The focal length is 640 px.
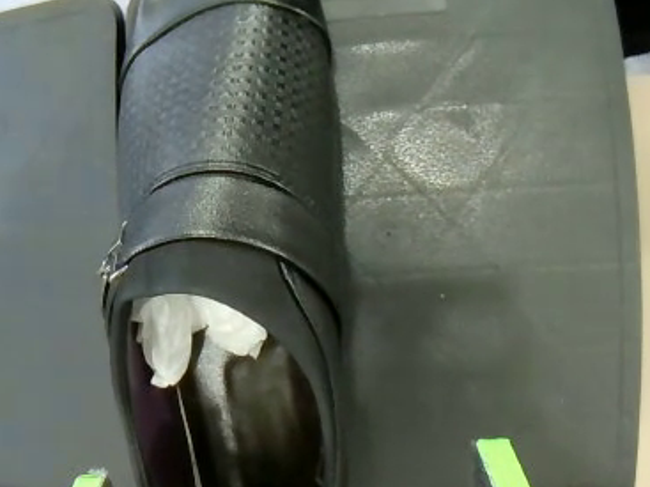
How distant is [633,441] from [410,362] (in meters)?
0.107

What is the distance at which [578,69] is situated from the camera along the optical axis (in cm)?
24.9

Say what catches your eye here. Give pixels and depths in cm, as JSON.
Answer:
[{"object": "perforated shoe", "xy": [227, 209], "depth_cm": 17.9}, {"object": "stand", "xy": [493, 209], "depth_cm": 25.6}]

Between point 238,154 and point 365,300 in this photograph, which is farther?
point 365,300

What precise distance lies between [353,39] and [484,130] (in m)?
0.066

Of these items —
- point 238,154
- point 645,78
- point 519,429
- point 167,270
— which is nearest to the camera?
point 167,270

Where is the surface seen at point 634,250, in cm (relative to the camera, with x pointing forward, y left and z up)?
(24.8, -13.0, -0.1)

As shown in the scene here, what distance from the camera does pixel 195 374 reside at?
23.6 centimetres

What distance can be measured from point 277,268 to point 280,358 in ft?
0.234

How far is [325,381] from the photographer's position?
0.179 m

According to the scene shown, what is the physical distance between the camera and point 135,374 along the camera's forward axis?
202mm

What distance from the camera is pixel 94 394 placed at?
10.93 inches

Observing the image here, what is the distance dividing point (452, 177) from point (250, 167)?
0.101 metres

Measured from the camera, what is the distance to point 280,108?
20.7 centimetres

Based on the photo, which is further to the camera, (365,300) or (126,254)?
(365,300)

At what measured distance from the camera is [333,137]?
0.747ft

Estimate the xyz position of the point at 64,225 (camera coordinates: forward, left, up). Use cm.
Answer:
(27.6, 11.8, 0.9)

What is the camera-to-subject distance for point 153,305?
20.9cm
